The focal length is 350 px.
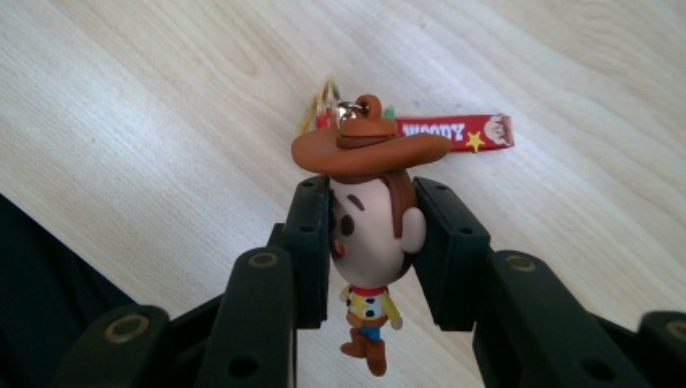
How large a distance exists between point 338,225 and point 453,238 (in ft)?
0.10

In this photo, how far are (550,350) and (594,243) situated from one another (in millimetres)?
192

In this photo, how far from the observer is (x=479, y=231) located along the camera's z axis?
7.5 centimetres

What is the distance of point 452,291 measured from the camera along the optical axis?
0.08 metres

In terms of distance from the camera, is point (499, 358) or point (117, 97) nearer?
point (499, 358)

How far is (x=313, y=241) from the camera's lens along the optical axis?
0.247ft

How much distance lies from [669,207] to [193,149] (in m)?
0.27

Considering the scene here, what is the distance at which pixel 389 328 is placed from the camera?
201 millimetres

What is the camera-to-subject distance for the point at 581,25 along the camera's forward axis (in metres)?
0.19

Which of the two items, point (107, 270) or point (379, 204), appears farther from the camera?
point (107, 270)

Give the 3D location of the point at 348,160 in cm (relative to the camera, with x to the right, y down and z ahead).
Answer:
(0.2, -0.8, 8.7)

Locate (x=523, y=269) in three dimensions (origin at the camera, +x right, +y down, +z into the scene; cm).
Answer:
(3.6, 1.5, 6.9)

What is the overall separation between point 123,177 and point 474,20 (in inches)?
8.06

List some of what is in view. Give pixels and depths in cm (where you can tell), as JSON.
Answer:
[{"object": "small cowboy figure keychain", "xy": [372, 219], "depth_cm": 9.0}, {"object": "red strap", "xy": [452, 131]}]

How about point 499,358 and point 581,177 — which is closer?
point 499,358

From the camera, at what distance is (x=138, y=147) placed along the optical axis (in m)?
0.18

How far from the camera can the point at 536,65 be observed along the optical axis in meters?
0.19

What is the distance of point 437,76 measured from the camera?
7.45 inches
